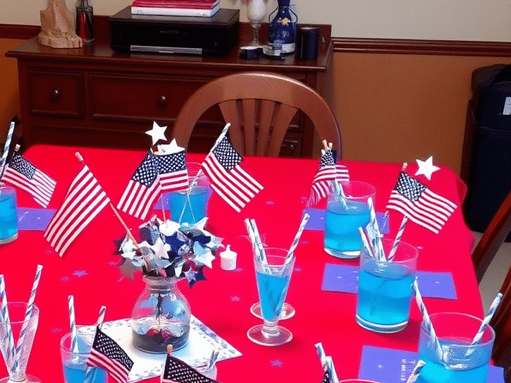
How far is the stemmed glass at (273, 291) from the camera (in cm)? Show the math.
Endpoints: (272, 248), (269, 346)
Actual size ~ 15.7 cm
Size in pixels = sqrt((272 - 269)**2 + (346 - 248)**2) = 98 px
Focal length ~ 900 px
Distance from the camera = focal length * actual size / size in pixels = 900 * 15.7 / 98 = 144.2 cm
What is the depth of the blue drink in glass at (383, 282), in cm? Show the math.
Endpoints: (401, 242), (391, 332)
Actual size ~ 14.8 cm
Size in pixels = sqrt((401 - 391)**2 + (332 - 242)**2) = 91 px
Distance from the camera = focal length * actual size / size in pixels = 900 * 14.8 / 91 = 146.4 cm
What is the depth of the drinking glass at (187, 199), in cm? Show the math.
Endpoints: (165, 213), (208, 181)
Actual size ~ 11.1 cm
Size in pixels = sqrt((208 - 165)**2 + (213 - 181)**2) = 54 px
Distance from the camera = focal length * actual size / size in pixels = 900 * 11.1 / 54 = 185.0 cm
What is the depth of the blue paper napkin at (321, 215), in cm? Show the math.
Endpoints: (308, 219), (389, 223)
Actual size ~ 17.2 cm
Size in pixels = sqrt((389 - 308)**2 + (223 - 219)**2) = 81 px
Distance from the camera = focal length * actual size / size in pixels = 900 * 17.2 / 81 = 191.1 cm
